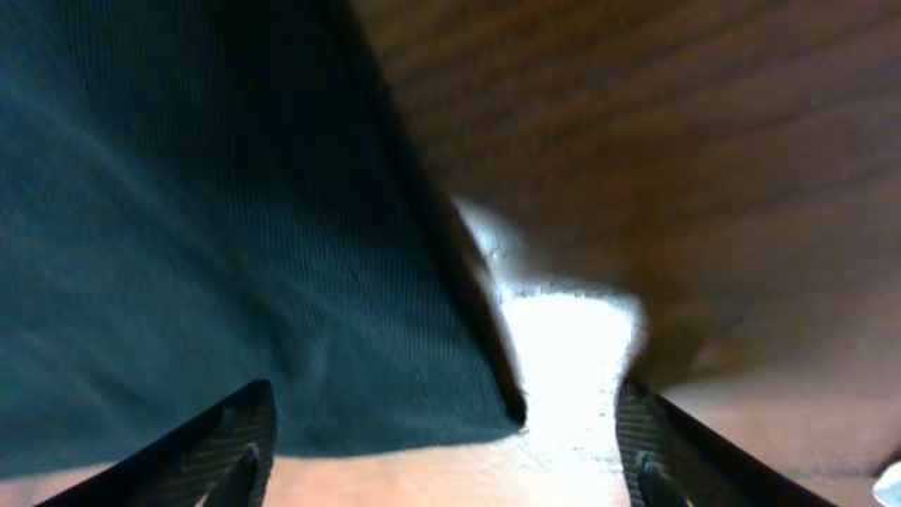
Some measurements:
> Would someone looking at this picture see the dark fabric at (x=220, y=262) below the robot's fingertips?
No.
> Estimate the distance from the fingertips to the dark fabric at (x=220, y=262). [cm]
5.7 cm.
